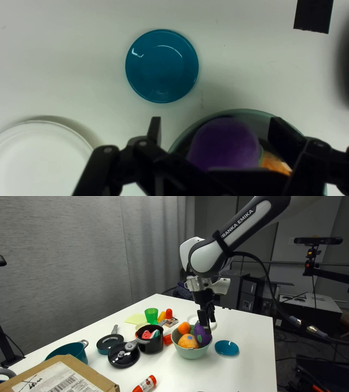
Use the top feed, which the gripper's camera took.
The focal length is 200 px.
The blue plate at (162, 66) is roughly 101 mm across.
The blue plate at (162, 66) sits 278 mm from the camera.
The purple plush toy at (226, 142) sits 167 mm from the camera.
